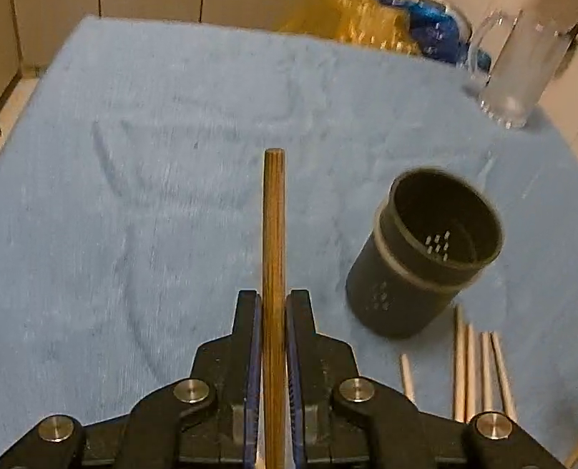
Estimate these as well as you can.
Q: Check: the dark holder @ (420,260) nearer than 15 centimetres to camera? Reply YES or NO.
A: NO
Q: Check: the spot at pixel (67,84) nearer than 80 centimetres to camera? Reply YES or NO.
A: YES
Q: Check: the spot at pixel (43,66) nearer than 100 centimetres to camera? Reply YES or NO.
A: NO
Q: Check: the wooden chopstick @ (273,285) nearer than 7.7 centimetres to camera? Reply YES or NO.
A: NO
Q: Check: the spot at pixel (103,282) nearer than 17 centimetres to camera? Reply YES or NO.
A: NO
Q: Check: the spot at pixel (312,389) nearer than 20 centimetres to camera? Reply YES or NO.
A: YES
